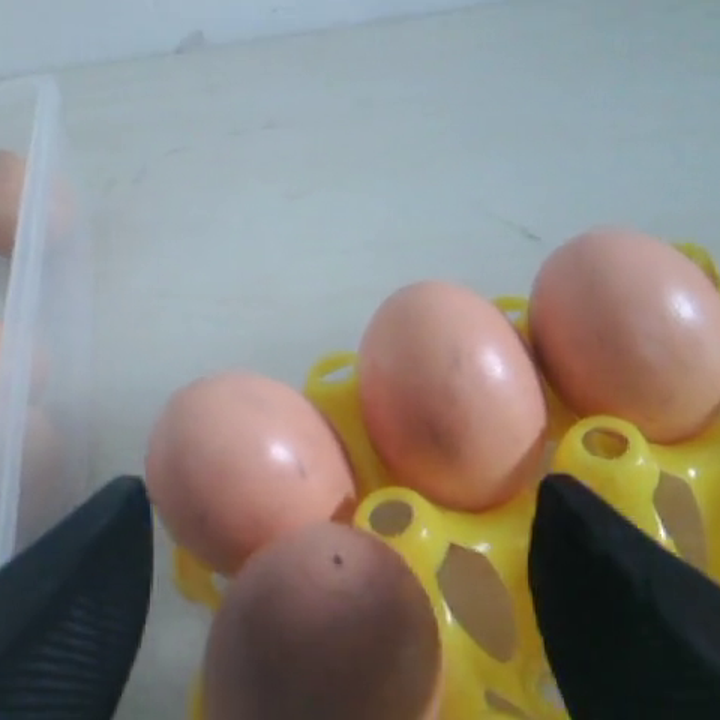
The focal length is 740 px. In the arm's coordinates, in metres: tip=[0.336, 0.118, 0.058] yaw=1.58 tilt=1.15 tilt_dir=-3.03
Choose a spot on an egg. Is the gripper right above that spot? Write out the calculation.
Egg: at (321, 632)
Where the gripper would land: (406, 689)
Error right in the picture ≈ -0.001 m
Error up in the picture ≈ -0.022 m, after correcting for the viewing angle (in raw pixels, the point is above the landing spot)
Picture right, in the arm's axes = (cos(yaw), sin(yaw)) = (cos(1.58), sin(1.58)) = (-0.009, 1.000)
Picture up, in the arm's axes = (-sin(yaw), cos(yaw)) = (-1.000, -0.009)
Move = error right × picture right + error up × picture up = -0.001 × (-0.009, 1.000) + (-0.022) × (-1.000, -0.009) = (0.022, -0.001) m
Goal = tip + move = (0.336, 0.118) + (0.022, -0.001) = (0.358, 0.117) m
Distance to move = √(0.022² + (-0.001)²) = 0.022 m
Lined up (within 0.02 m)? 0.022 ≥ 0.02, so no
